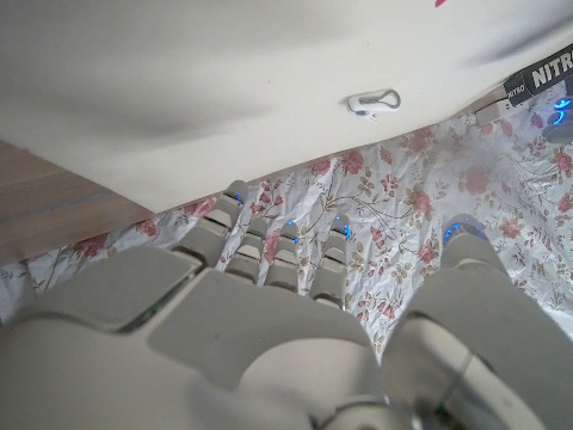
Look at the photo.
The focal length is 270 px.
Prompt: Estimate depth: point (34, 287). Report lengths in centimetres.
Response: It's 54.5 cm away.

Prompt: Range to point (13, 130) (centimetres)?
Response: Its depth is about 15.9 cm.

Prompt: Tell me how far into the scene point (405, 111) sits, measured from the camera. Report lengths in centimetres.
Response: It's about 37.4 cm away.

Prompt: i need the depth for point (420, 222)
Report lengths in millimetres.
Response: It's about 667 mm away.

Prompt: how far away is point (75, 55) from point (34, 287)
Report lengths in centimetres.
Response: I'd say 58.2 cm.

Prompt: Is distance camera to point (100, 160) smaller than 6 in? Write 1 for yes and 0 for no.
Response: 0

